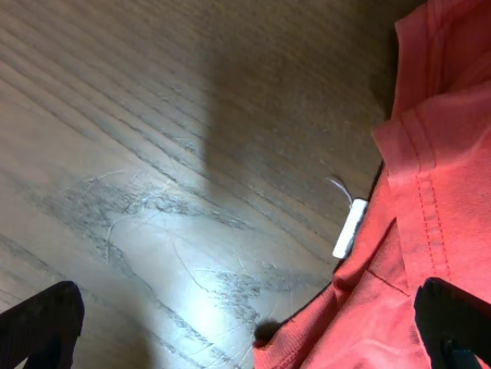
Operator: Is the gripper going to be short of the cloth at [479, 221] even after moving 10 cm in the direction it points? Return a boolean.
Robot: False
